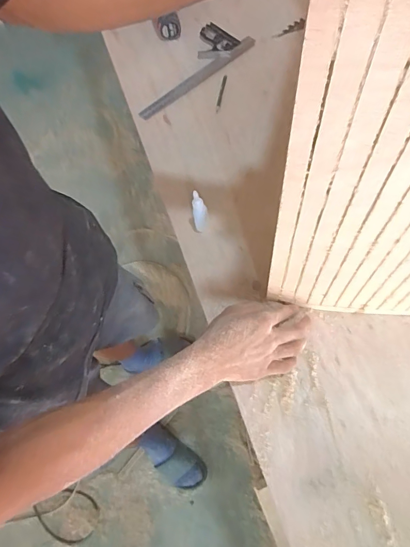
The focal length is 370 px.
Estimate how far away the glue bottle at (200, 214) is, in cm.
57.1
